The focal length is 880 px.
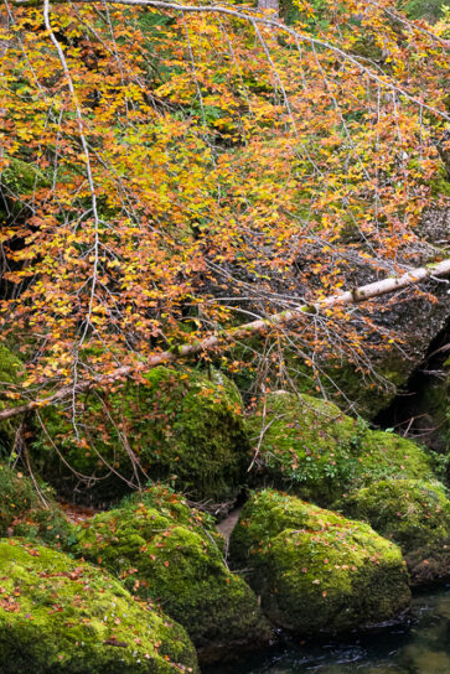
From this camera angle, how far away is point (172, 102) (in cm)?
925

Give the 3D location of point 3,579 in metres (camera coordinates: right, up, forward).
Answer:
(-1.74, -1.90, 6.80)

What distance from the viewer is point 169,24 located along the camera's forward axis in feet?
42.3

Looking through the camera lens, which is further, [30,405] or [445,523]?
[445,523]

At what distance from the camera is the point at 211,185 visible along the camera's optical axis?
30.2 feet

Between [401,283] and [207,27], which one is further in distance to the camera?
[401,283]

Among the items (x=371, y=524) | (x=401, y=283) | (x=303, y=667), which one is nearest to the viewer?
(x=303, y=667)

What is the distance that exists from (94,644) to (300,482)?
3.76 m

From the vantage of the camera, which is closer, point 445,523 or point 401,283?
point 445,523

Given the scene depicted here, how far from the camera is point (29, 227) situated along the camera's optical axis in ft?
36.0

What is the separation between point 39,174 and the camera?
9539 millimetres

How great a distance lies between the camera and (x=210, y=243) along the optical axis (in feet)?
30.6

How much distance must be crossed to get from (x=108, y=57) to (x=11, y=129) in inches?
44.2

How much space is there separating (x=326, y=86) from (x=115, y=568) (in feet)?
15.2

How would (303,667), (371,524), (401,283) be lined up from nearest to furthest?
(303,667), (371,524), (401,283)

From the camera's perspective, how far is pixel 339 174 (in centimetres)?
874

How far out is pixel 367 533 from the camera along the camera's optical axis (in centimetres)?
835

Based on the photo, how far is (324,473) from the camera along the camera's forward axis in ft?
31.9

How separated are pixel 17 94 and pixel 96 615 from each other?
480 centimetres

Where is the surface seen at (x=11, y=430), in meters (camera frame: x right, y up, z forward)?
(-2.16, -0.95, 8.88)

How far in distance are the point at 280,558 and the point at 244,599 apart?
1.75ft

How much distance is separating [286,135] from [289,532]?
4.48 metres

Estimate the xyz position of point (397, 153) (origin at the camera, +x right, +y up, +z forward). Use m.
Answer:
(1.52, 1.62, 7.79)
